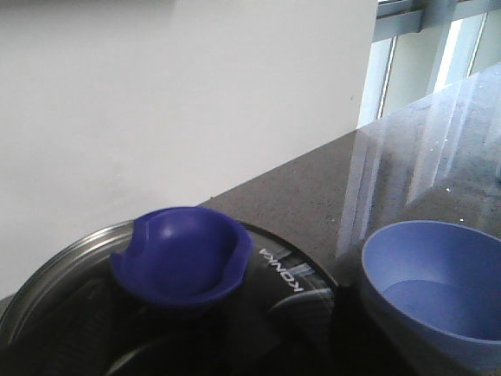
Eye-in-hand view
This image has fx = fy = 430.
Which way should the end effector shift to line up with the bowl at (433, 279), left or right?
right
The bowl at (433, 279) — how far ahead of the fingertips along the approach axis?
26.3 centimetres
